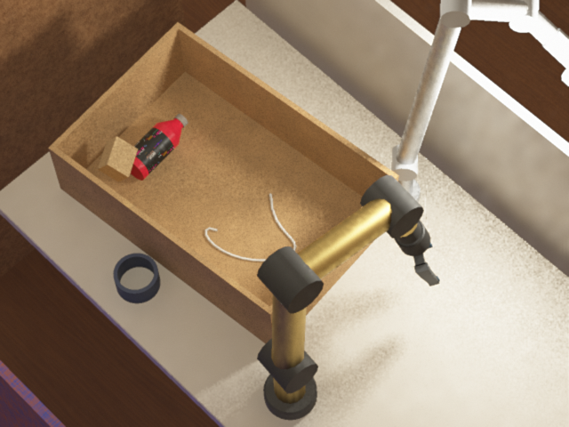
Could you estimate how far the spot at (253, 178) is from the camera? around 3.86 m
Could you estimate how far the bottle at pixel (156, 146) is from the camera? around 3.84 m
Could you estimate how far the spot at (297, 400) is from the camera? around 3.57 m
